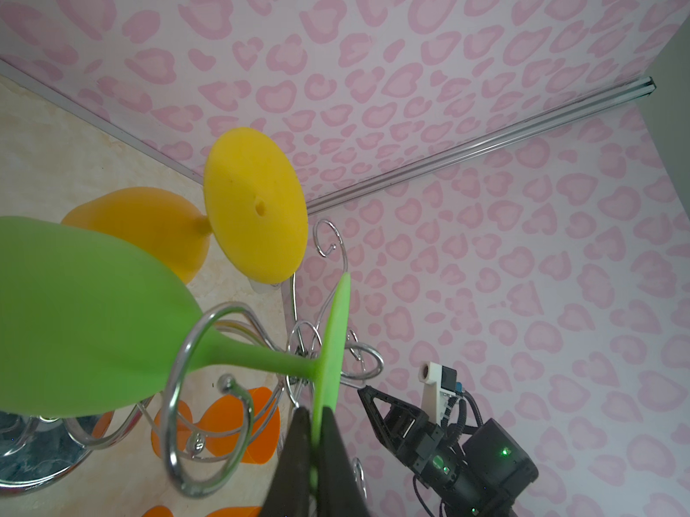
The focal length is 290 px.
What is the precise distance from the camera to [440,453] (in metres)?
0.416

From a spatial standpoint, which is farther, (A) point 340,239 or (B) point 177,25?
(A) point 340,239

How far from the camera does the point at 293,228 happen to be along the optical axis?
6.57 inches

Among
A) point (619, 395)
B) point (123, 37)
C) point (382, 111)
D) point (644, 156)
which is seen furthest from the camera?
point (644, 156)

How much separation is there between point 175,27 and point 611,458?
1.057m

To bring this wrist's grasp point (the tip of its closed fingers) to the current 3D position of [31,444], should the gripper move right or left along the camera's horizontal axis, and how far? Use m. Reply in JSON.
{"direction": "left", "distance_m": 0.291}

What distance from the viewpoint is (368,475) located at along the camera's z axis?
0.771 meters

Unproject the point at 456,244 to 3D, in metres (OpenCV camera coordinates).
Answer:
(0.285, -0.033, 0.803)

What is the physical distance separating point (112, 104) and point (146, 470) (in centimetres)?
51.1

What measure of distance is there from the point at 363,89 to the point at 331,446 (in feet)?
1.896

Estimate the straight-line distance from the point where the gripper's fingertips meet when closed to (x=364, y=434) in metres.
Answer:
0.803

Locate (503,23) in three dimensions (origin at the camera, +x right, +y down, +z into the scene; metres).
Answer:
(0.252, -0.355, 0.503)

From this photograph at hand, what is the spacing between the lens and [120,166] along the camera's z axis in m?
0.427

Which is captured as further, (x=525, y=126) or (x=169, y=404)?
(x=525, y=126)

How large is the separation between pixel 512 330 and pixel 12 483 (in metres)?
0.867

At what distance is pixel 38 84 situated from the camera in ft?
1.114

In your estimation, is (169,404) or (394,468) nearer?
(169,404)

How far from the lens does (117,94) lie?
15.94 inches

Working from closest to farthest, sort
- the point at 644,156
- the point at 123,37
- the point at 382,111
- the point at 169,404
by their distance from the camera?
1. the point at 169,404
2. the point at 123,37
3. the point at 382,111
4. the point at 644,156

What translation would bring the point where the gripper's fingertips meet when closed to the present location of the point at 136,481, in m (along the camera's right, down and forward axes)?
(-0.260, 0.221, 0.253)

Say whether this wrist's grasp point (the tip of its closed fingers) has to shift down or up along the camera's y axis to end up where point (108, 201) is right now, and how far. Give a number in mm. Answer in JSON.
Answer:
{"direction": "up", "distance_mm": 86}

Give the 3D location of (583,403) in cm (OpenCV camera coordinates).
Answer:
(50.7, 29.3, 69.2)

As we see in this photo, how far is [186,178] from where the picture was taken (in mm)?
567

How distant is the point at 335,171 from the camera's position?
0.777m

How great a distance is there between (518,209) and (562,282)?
186 millimetres

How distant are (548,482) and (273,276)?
0.841 metres

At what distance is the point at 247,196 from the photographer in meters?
0.139
